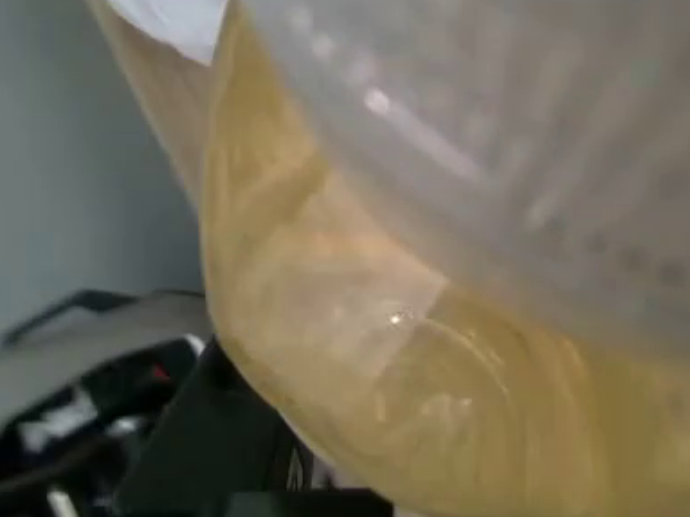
Prompt: distance camera the spot at (152, 238)
(a) 0.86 metres
(b) 1.22 metres
(c) 1.72 metres
(d) 2.43 metres
Response: b

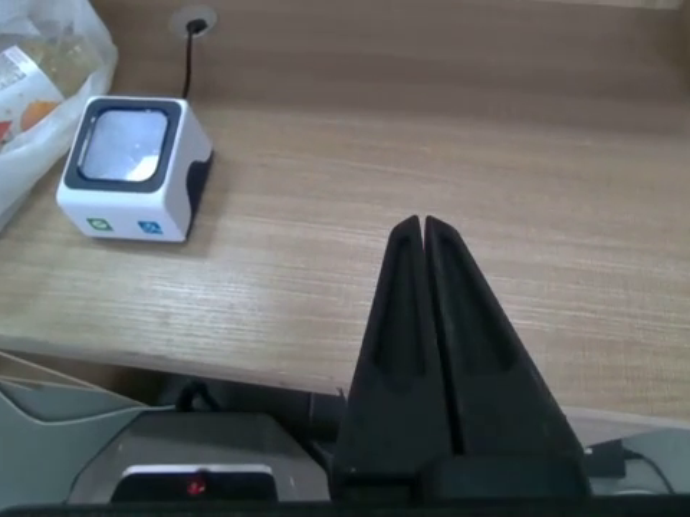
Prompt: distance camera the spot at (243, 86)
(a) 1.07 metres
(b) 0.52 metres
Response: b

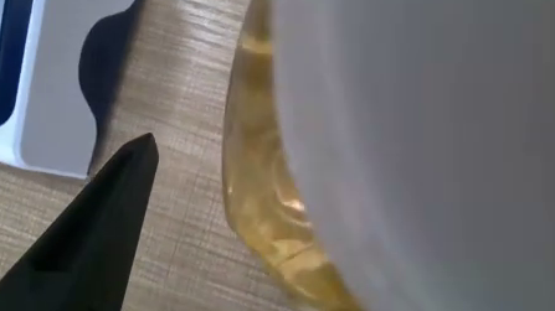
Prompt: distance camera the spot at (217, 206)
(a) 0.12 metres
(b) 0.08 metres
(c) 0.05 metres
(d) 0.19 metres
Response: d

